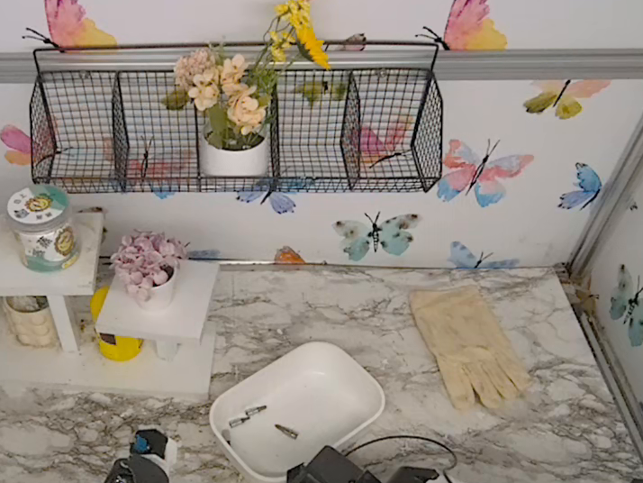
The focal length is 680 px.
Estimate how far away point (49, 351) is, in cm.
109.6
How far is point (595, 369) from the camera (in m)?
1.097
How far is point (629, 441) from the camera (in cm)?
100.8
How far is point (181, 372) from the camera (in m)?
1.088
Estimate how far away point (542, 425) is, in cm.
103.1
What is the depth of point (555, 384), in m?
1.078
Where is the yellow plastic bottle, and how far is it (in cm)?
(117, 349), 105.5 cm
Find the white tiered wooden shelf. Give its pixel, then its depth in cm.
(75, 330), 107.0 cm
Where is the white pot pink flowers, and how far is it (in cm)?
(147, 262), 88.6 cm
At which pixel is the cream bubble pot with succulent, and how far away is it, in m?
(30, 314), 1.047 m
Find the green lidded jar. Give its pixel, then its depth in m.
(47, 239), 0.866 m
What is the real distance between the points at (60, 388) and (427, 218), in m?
0.686
